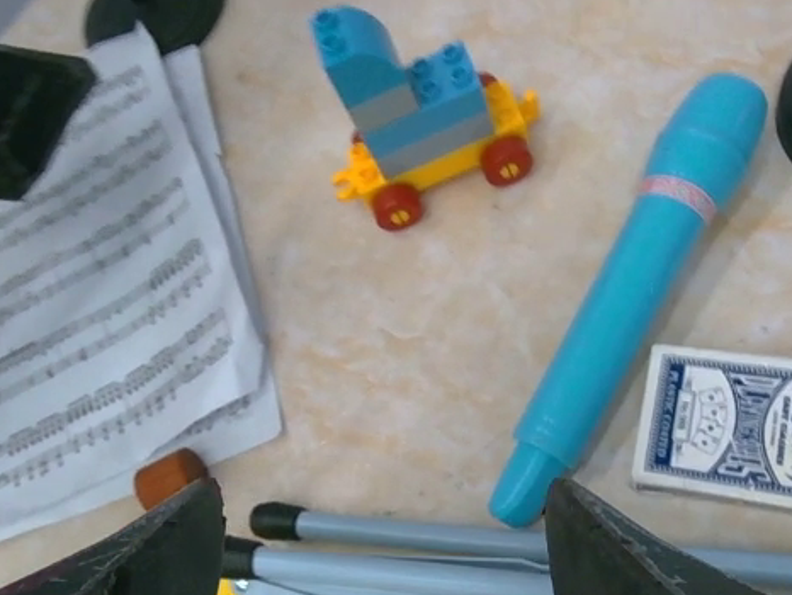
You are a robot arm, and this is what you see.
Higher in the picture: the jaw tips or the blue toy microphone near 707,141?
The blue toy microphone near 707,141 is higher in the picture.
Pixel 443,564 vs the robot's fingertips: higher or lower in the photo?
In the photo, pixel 443,564 appears lower than the robot's fingertips.
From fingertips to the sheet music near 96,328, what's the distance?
Estimated at 14.2 inches.
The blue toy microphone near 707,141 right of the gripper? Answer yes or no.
Yes.
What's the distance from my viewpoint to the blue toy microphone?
13.1 inches.
